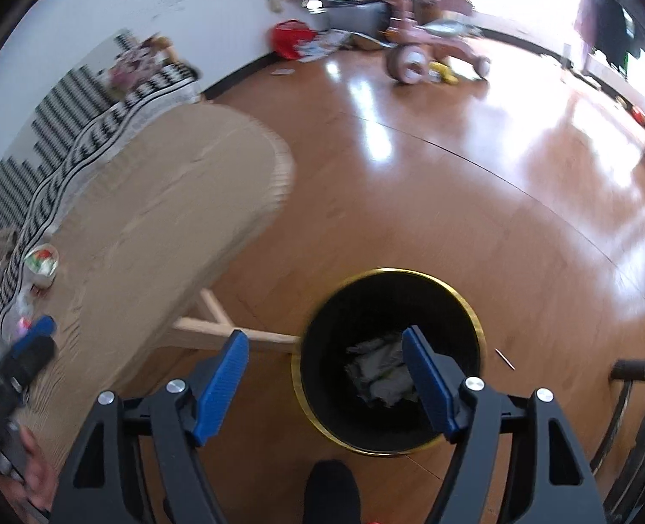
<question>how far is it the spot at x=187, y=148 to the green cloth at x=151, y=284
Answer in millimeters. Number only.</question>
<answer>Not in view</answer>
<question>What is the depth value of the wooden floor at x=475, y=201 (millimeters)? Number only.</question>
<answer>662</answer>
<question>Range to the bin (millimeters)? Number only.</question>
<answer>308</answer>
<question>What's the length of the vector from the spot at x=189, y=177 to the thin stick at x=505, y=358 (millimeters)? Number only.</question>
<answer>677</answer>
